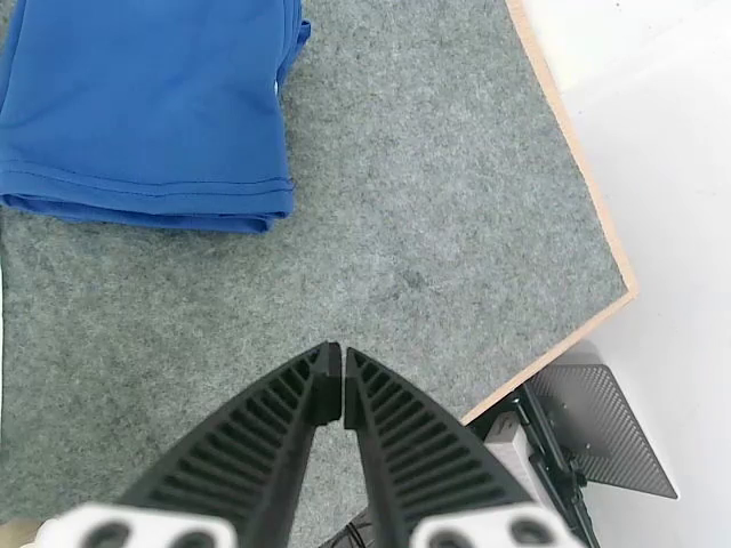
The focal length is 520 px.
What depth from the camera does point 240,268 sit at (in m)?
0.306

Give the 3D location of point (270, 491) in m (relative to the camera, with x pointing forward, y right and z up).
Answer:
(0.085, -0.015, -0.036)

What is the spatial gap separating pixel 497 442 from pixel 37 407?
876 mm

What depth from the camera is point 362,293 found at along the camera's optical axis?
1.108ft

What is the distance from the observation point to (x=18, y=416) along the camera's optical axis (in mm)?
250

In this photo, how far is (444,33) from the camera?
0.392 m

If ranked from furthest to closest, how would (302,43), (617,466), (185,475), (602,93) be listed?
(617,466), (602,93), (302,43), (185,475)

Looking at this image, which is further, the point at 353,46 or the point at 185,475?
the point at 353,46

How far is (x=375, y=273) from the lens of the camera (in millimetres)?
344

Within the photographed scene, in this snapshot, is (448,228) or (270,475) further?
(448,228)

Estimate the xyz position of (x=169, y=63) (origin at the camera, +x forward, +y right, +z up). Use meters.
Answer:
(0.278, -0.102, 0.110)

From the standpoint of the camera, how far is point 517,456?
95.1 cm

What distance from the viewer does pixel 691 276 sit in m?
0.642

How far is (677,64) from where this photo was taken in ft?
1.680

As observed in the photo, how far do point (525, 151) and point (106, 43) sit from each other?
29.9 cm

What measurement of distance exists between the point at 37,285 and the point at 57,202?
4.4cm

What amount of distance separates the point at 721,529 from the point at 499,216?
707 mm
